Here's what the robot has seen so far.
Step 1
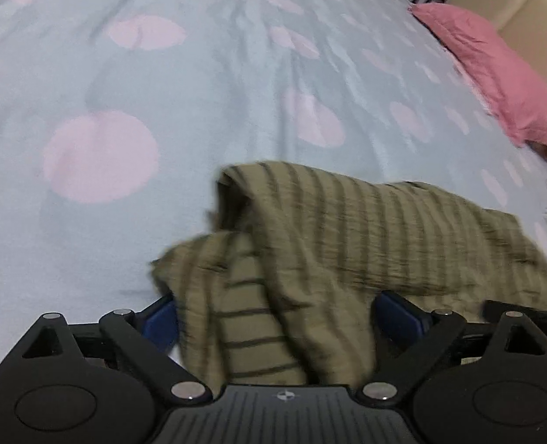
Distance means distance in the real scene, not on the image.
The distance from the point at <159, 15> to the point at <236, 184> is 234 millimeters.
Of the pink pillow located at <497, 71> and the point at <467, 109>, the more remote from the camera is the pink pillow located at <497, 71>.
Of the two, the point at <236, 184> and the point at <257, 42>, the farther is the point at <257, 42>.
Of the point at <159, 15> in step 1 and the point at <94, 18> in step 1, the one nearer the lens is the point at <94, 18> in step 1.
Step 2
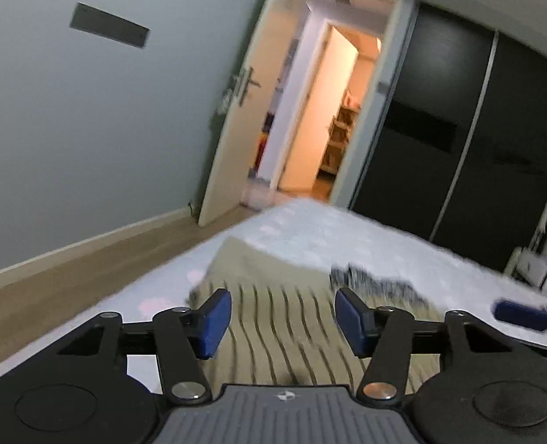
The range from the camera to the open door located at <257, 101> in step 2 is 2251 millimeters.
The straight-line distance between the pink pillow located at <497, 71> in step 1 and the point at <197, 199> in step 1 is 870 millimeters.
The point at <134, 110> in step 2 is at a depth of 1360 millimeters.
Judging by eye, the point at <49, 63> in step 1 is 166 millimeters from the camera.
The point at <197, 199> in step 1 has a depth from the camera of 172 millimeters.
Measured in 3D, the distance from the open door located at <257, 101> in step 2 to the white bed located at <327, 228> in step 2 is 1458 millimeters.
